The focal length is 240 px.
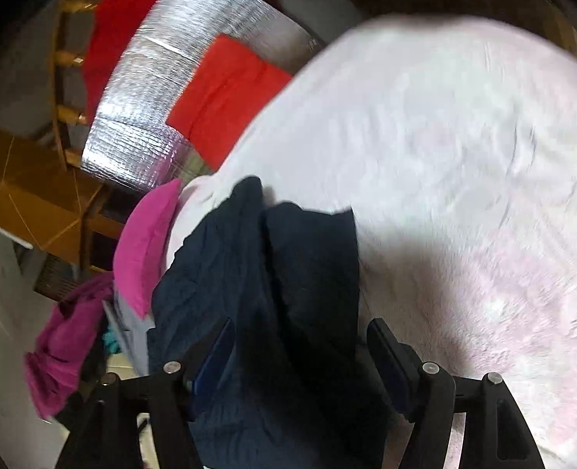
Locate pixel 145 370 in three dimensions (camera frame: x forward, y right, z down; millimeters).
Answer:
(632, -518, 465)

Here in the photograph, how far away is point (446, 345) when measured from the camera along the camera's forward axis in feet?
0.319

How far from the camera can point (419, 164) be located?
15.8 centimetres

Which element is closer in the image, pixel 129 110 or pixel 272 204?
pixel 272 204

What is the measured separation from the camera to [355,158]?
0.214 m

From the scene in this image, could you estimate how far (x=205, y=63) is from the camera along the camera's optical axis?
0.627 metres

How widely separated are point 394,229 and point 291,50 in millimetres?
845

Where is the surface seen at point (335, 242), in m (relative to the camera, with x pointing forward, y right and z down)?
(0.183, 0.037, 0.006)

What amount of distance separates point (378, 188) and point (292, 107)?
0.297 meters

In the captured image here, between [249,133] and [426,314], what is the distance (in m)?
0.536

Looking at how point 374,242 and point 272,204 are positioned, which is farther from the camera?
point 272,204

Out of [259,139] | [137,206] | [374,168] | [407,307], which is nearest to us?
[407,307]

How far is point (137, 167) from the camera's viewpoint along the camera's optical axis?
0.895 m

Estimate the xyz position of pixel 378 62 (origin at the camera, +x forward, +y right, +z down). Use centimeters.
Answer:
(24.8, 11.8, -24.1)

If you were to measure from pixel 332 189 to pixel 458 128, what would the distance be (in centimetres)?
13.0

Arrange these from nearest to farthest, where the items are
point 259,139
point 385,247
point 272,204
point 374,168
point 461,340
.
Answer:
point 461,340 → point 385,247 → point 374,168 → point 272,204 → point 259,139

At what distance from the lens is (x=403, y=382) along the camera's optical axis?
0.205 ft

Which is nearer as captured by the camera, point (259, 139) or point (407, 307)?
point (407, 307)

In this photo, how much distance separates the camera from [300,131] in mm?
327

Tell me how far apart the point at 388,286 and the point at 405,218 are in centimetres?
4.9

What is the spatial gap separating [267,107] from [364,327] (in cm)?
54.7

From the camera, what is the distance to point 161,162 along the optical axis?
0.919 m

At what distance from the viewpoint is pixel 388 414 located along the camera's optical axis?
10.1 cm
